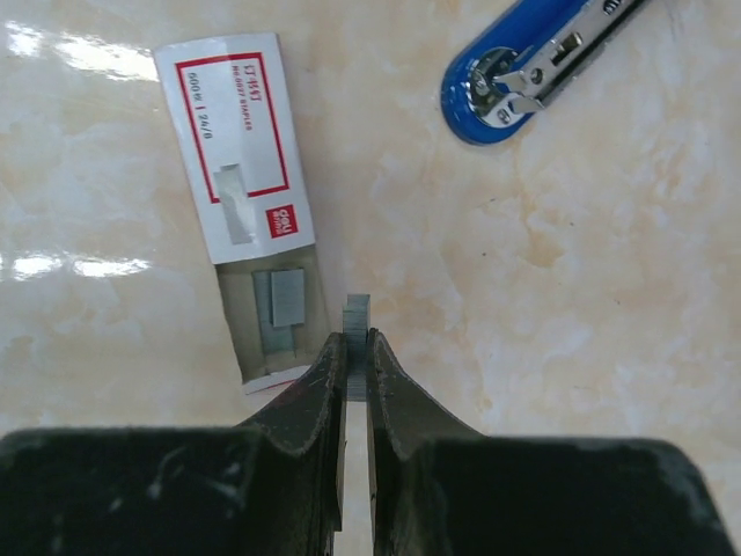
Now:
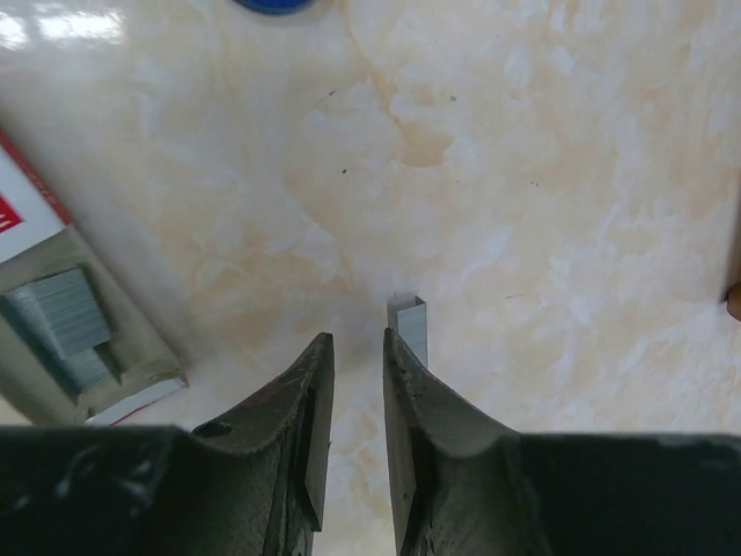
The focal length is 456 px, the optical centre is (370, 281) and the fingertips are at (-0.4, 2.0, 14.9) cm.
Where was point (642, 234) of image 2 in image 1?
[698, 369]
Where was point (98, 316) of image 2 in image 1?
[301, 305]
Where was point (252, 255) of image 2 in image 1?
[406, 294]
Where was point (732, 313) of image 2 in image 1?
out of view
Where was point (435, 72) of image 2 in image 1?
[565, 203]
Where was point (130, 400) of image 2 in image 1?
[291, 371]
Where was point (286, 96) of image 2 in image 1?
[463, 195]
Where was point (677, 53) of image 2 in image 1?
out of view
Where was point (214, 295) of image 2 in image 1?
[370, 314]
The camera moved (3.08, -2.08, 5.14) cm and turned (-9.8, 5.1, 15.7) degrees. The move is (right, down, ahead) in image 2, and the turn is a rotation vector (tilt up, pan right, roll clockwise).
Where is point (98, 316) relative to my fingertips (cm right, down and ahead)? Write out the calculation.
In image 1: (301, 305)
Lens distortion: small
With the camera's turn undone = (301, 305) rotated by (9.8, -5.1, -15.7) degrees = (258, 251)
Disparity in x = 258 − 98 = 160 px
Pixels from centre = 258 − 370 = -112 px
Depth = (focal length × move right − pixels from centre × move ahead) / disparity = (456 × 3.08 − (-112) × 5.14) / 160 = (1404.48 − (-575.68)) / 160 = 1980.16 / 160 = 12.4 cm
Right of the camera = (x − centre x) × depth / focal length = (98 − 370) × 12.4 / 456 = -7.4 cm
Down from the camera = (y − centre y) × depth / focal length = (316 − 281) × 12.4 / 456 = 1.0 cm
Offset = (right, down, depth) − fingertips = (-7.4, 1.0, 12.4) − (-0.4, 2.0, 14.9) = (-7.0, -1.0, -2.5) cm
Is that point where the fingertips would close? no
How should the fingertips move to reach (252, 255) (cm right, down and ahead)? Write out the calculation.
In image 1: (406, 294)
Lens distortion: small
With the camera's turn undone = (406, 294) rotated by (9.8, -5.1, -15.7) degrees = (357, 212)
Disparity in x = 357 − 252 = 105 px
Pixels from centre = 357 − 370 = -13 px
Depth = (focal length × move right − pixels from centre × move ahead) / disparity = (456 × 3.08 − (-13) × 5.14) / 105 = (1404.48 − (-66.82)) / 105 = 1471.3 / 105 = 14.0 cm
Right of the camera = (x − centre x) × depth / focal length = (252 − 370) × 14.0 / 456 = -3.6 cm
Down from the camera = (y − centre y) × depth / focal length = (255 − 281) × 14.0 / 456 = -0.8 cm
Offset = (right, down, depth) − fingertips = (-3.6, -0.8, 14.0) − (-0.4, 2.0, 14.9) = (-3.2, -2.8, -0.9) cm
Is that point where the fingertips would close? no
